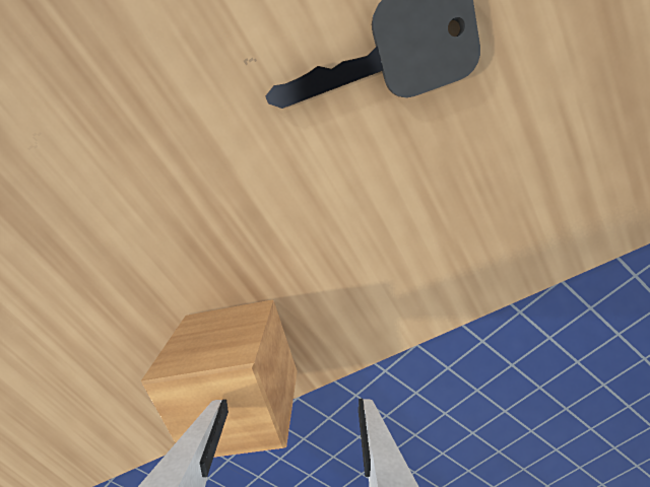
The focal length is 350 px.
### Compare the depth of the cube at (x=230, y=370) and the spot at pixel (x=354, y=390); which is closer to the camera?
cube at (x=230, y=370)

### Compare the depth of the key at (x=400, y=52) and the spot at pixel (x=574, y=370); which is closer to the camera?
key at (x=400, y=52)

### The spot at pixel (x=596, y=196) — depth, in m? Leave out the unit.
0.101

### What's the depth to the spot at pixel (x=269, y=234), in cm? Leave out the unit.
10.8

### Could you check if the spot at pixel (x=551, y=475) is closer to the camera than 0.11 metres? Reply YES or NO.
NO

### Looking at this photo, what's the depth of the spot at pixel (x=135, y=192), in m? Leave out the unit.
0.104

